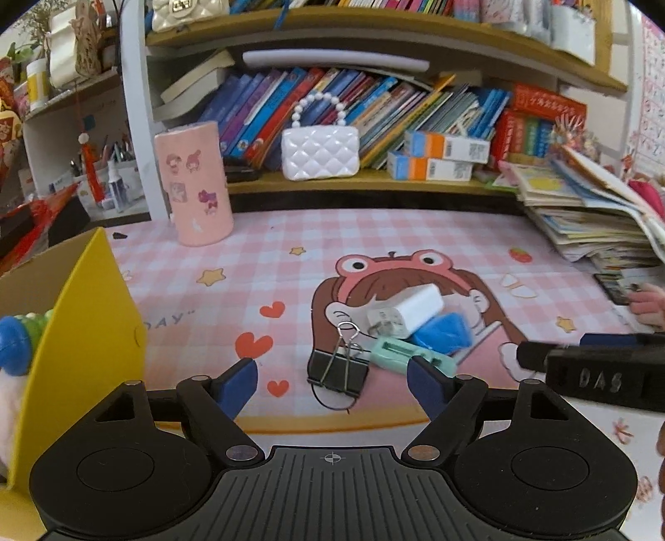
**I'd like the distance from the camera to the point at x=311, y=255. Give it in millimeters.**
About 378 millimeters.

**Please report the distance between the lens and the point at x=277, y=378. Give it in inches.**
Somewhere near 9.3 inches.

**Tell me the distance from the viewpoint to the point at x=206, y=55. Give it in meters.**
0.427 meters or so.

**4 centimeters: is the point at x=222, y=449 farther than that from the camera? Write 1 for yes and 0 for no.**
1

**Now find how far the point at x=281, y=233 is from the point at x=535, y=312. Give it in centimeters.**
Just about 33.9 centimeters.

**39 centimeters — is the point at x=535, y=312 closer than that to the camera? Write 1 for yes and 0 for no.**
1

